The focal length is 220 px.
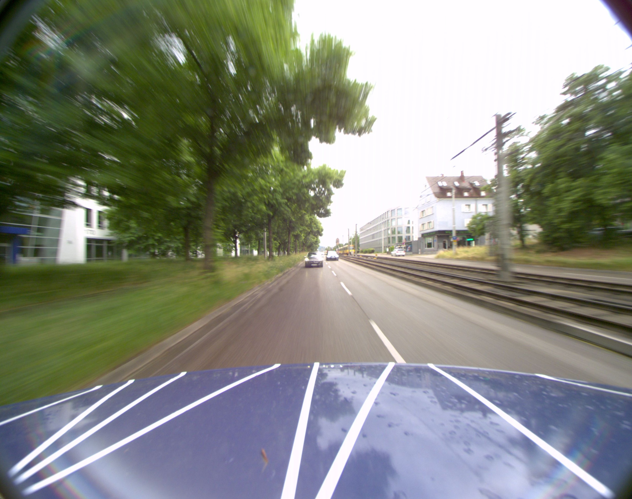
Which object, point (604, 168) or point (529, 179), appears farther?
point (529, 179)

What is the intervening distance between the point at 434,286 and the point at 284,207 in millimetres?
10727

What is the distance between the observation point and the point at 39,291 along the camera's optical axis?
6918mm

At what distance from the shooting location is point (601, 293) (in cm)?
723

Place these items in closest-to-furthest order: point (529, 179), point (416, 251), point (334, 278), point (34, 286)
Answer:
1. point (34, 286)
2. point (334, 278)
3. point (529, 179)
4. point (416, 251)

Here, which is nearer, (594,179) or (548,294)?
(548,294)

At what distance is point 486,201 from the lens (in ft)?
150

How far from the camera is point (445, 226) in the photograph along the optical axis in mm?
45665

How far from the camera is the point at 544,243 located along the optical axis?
69.8 ft

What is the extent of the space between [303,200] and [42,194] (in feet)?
46.4

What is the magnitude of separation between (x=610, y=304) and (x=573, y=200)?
1636cm

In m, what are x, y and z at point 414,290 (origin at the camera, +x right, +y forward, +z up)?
(3.90, 8.85, -1.51)

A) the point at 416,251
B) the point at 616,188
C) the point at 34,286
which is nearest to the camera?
the point at 34,286

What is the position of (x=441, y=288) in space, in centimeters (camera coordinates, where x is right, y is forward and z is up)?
(498, 889, -147)

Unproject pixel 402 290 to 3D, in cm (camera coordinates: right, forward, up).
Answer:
(343, 887, -153)

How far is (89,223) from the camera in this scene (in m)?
25.4

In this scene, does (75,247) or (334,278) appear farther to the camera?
(75,247)

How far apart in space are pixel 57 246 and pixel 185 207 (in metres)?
19.6

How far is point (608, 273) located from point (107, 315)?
24172 mm

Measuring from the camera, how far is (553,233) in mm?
20187

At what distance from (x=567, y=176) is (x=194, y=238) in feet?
111

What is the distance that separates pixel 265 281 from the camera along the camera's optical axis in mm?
10515

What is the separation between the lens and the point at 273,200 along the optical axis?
602 inches
